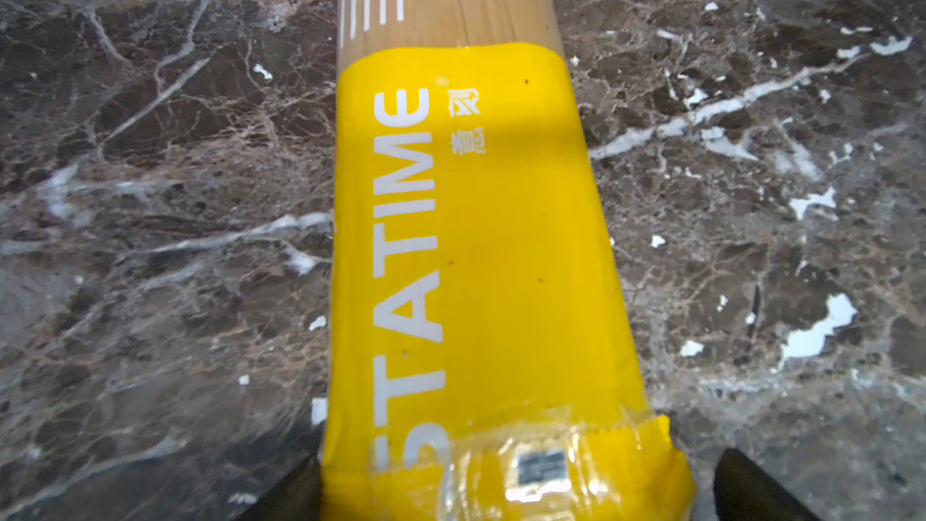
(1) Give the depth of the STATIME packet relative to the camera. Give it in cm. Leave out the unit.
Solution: 7.7
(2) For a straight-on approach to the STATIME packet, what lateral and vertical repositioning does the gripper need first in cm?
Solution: 0.4 left / 2.1 up
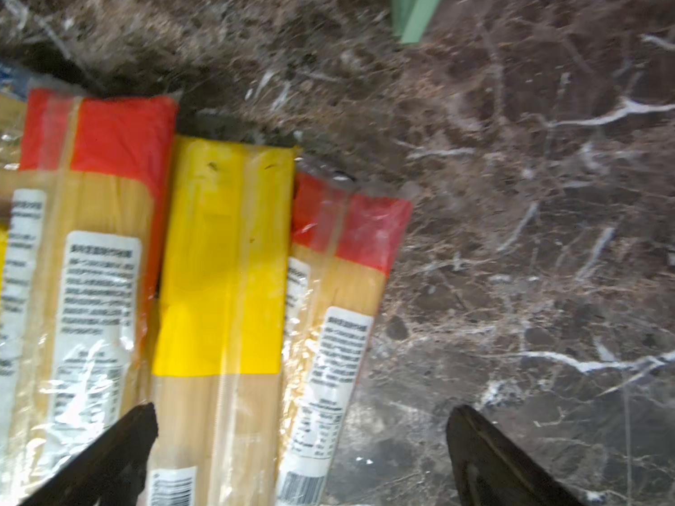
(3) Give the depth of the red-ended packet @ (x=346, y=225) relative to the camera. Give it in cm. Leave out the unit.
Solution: 19.6
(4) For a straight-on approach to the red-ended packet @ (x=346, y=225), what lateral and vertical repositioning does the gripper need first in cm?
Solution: 3.3 right / 1.2 up
